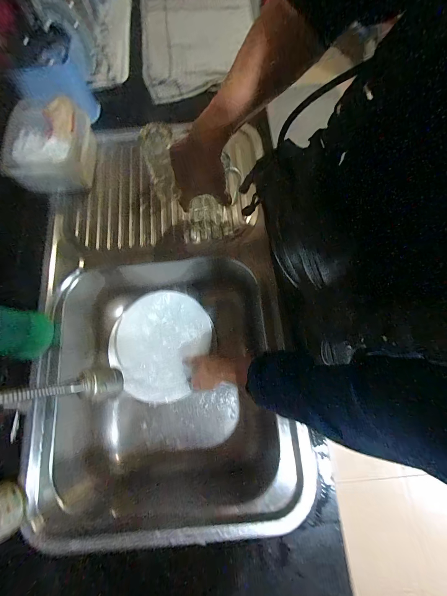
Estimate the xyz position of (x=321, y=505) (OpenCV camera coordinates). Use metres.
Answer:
(0.158, 0.333, 0.431)

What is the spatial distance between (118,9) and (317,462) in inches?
50.17

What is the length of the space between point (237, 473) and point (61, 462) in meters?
0.370

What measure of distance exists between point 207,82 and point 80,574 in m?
1.017

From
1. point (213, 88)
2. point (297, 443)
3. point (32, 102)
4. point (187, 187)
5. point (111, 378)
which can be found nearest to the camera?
point (111, 378)

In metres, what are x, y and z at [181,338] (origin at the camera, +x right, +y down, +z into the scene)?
(-0.106, 0.102, 0.670)

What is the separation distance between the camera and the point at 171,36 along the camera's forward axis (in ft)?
2.418

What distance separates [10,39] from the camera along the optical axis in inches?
21.74

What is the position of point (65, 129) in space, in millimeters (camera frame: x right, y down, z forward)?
(-341, -362, 576)

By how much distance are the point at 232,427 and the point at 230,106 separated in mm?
635

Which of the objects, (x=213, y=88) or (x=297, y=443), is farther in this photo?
(x=213, y=88)

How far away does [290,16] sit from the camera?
0.288m

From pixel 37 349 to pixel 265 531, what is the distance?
50.2 cm

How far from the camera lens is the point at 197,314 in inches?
27.03

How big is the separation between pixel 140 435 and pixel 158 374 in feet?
0.485

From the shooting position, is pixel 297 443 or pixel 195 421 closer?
pixel 297 443

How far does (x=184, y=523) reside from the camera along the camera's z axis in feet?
1.422

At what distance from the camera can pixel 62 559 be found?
398 mm

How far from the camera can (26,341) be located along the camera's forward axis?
476mm

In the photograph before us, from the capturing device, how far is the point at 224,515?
438 mm

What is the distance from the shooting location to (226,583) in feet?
1.229

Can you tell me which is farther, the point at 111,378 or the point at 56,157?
the point at 56,157

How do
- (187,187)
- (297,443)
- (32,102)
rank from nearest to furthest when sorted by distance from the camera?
(187,187) → (297,443) → (32,102)
